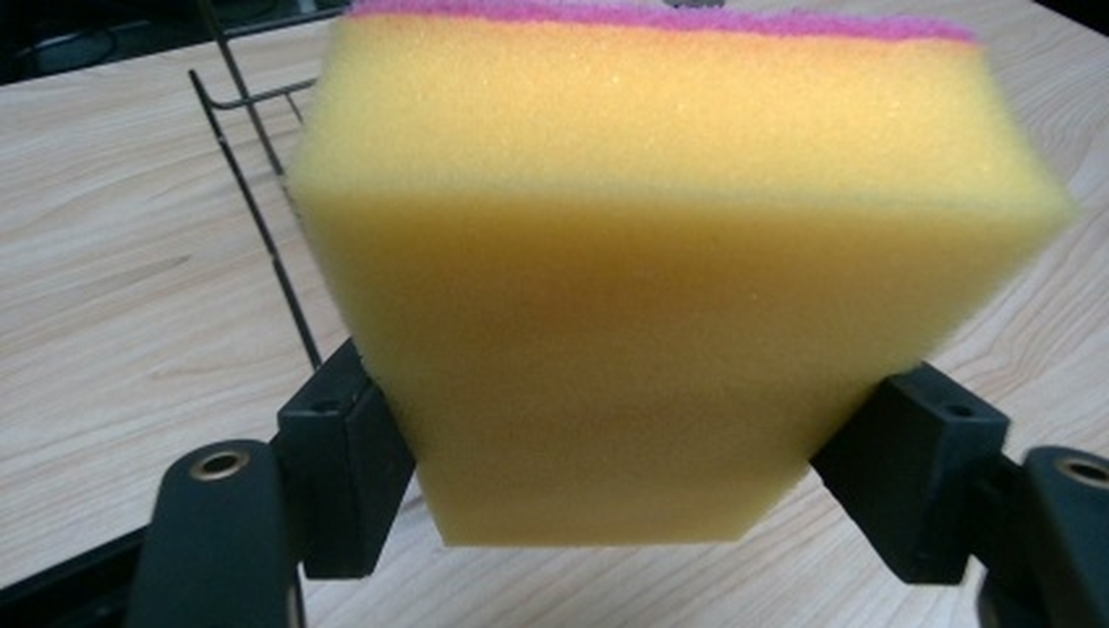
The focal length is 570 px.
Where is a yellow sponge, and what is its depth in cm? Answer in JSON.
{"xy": [668, 215], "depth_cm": 4.3}
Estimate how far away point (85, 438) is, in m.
0.206
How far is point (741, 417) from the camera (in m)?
0.072
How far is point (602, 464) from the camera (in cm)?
8.4
